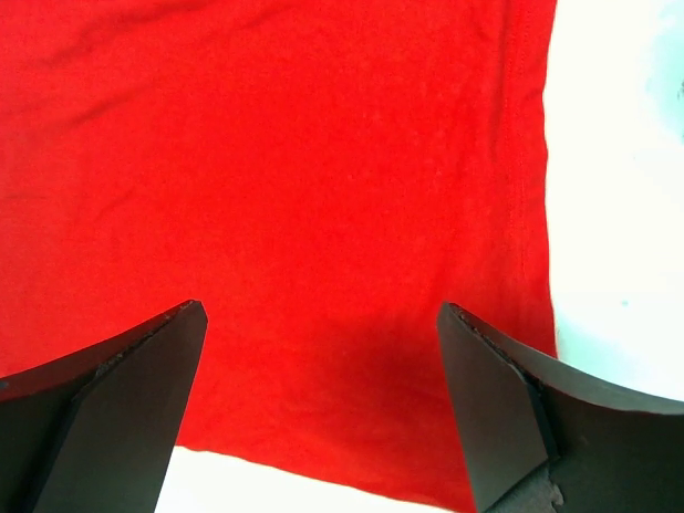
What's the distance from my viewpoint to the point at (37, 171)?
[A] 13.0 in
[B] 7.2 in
A

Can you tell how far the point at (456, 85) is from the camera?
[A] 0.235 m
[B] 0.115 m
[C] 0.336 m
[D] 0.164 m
A

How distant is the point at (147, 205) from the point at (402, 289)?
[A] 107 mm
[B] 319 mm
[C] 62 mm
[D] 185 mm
D

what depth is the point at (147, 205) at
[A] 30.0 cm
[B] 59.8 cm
A

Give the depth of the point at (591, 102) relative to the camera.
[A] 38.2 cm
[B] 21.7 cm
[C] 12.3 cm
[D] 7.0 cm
B

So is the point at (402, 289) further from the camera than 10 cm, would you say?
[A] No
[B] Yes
B

